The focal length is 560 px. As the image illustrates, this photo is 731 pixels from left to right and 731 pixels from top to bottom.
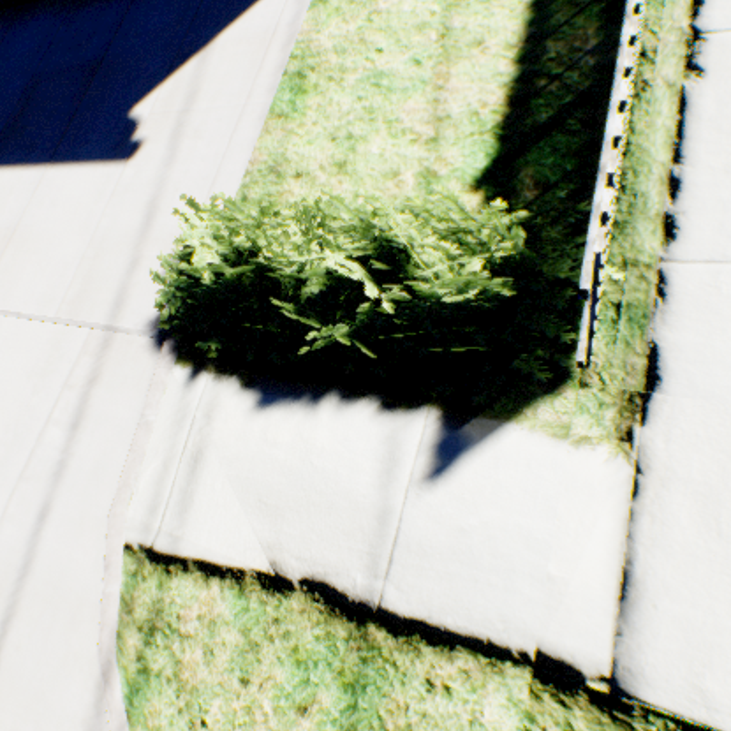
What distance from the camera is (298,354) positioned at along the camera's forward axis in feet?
12.6

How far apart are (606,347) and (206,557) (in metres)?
2.80

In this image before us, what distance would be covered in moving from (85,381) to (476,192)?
3.55m

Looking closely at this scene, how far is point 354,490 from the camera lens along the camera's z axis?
3524 mm

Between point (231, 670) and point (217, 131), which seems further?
point (217, 131)

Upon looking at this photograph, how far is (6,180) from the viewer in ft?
20.7

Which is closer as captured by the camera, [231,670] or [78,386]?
[231,670]

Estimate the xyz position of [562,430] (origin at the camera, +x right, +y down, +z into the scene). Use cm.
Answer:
(109, 37, 332)

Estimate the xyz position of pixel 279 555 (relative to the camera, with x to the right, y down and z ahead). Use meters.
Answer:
(-0.55, 1.19, 3.50)

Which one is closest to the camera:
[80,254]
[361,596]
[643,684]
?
[643,684]

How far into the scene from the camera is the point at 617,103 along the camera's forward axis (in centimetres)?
285

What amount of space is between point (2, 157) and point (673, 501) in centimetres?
772

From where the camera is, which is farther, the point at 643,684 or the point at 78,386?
the point at 78,386

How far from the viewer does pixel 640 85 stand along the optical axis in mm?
4108

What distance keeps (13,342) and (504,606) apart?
4.89m

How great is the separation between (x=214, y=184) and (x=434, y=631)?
4151 mm

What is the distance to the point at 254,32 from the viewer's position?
5.86 metres

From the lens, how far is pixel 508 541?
3.17m

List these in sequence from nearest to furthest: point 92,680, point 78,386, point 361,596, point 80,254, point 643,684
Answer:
point 643,684
point 361,596
point 92,680
point 78,386
point 80,254

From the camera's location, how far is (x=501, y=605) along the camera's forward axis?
3.06 m

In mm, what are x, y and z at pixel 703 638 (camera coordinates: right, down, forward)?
(1538, 1257, 2787)

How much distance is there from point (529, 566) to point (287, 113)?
4.33 meters

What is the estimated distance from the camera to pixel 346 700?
10.1 ft
